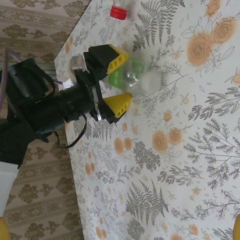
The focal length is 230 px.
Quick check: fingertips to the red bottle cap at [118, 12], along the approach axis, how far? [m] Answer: Around 0.429 m forward.
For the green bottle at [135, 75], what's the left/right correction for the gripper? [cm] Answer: Something like 3.5 cm right.
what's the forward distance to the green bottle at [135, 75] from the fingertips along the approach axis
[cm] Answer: 38.4 cm or so.
